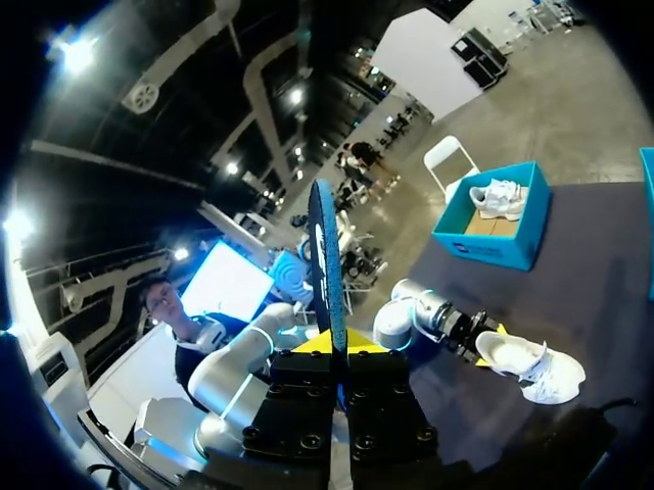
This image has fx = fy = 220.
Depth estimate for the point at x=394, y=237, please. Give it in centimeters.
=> 335.9 centimeters
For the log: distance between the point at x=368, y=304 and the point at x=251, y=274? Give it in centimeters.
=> 158.9 centimeters
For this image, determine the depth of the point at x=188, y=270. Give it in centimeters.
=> 557.8 centimeters
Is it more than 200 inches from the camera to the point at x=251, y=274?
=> nope
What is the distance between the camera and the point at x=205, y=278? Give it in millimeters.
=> 1584 millimeters
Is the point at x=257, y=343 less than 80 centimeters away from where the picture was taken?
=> yep
